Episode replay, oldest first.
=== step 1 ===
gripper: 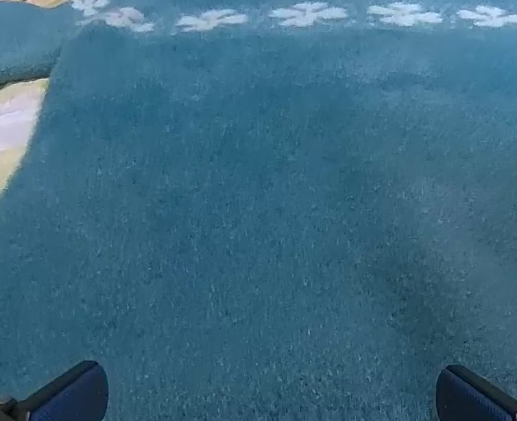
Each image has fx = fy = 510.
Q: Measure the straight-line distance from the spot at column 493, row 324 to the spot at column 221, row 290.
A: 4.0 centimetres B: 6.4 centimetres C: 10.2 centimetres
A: C
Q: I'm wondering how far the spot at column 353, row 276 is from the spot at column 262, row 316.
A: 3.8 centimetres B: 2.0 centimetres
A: A
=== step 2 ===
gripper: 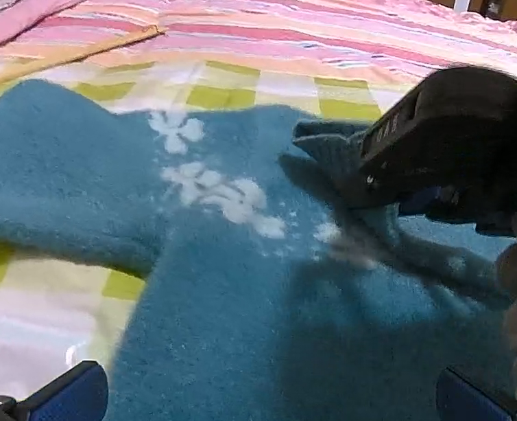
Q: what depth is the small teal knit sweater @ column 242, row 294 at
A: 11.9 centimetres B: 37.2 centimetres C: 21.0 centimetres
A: C
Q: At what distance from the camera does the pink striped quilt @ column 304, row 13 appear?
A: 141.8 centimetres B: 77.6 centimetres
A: B
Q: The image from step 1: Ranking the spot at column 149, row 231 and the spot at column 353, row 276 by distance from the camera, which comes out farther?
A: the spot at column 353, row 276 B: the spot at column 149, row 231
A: B
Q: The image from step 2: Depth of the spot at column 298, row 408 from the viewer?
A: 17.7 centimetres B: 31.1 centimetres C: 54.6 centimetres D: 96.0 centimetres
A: A
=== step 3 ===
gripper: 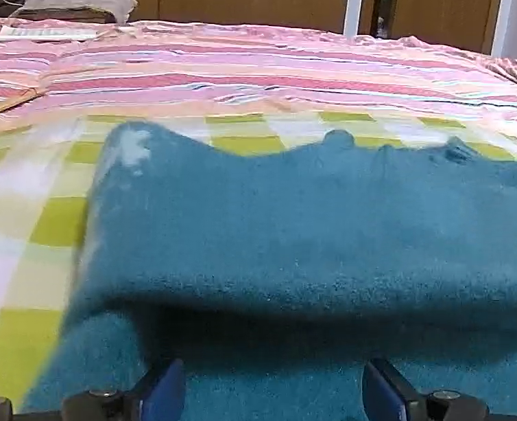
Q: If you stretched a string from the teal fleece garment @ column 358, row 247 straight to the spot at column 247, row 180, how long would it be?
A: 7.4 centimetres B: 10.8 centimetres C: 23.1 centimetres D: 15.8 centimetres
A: A
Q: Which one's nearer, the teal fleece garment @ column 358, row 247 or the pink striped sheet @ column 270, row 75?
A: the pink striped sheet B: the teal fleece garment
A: B
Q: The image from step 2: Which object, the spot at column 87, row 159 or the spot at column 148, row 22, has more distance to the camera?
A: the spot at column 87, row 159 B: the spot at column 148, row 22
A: B
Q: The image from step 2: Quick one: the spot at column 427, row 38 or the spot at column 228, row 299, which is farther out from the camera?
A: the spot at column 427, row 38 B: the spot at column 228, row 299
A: A
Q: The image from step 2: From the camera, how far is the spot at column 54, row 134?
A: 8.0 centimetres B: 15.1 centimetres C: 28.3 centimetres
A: C
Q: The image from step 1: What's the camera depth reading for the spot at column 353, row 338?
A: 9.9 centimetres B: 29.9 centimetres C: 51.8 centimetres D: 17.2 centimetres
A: D
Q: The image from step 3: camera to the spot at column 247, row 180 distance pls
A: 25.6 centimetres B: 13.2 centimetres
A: A
